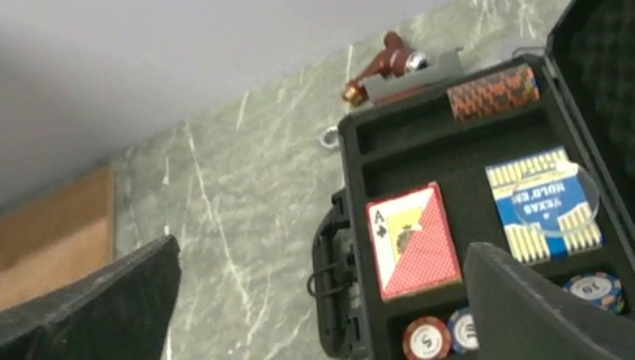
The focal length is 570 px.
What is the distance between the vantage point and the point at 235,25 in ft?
2.22

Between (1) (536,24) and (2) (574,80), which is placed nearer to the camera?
(2) (574,80)

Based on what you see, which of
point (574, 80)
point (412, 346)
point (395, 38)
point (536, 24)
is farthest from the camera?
point (395, 38)

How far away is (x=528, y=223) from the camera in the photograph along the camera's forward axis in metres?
0.43

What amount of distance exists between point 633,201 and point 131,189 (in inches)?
22.71

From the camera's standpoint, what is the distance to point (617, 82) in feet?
1.49

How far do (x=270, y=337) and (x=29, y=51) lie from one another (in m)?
0.43

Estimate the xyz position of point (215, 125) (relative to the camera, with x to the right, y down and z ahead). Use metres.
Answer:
(-0.131, -0.070, 0.738)

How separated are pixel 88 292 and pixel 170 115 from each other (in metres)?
0.69

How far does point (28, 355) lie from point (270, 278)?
0.50 meters

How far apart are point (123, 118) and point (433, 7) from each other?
42.6 cm

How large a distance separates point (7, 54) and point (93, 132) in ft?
0.48

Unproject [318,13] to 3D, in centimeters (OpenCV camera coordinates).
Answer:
(0.2, -19.9, 67.9)

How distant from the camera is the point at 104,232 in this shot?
696 mm

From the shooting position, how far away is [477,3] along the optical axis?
670 mm

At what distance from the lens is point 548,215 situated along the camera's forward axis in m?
0.42

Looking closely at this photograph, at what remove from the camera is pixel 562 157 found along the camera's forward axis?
0.45 metres

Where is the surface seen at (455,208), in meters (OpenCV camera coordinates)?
(0.116, 0.023, 0.471)

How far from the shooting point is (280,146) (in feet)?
2.20

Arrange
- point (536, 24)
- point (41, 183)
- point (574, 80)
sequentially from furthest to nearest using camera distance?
point (41, 183) > point (536, 24) > point (574, 80)

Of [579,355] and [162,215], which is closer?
[579,355]

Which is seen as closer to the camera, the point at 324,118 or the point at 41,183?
the point at 324,118

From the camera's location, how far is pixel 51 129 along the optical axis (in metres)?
0.75
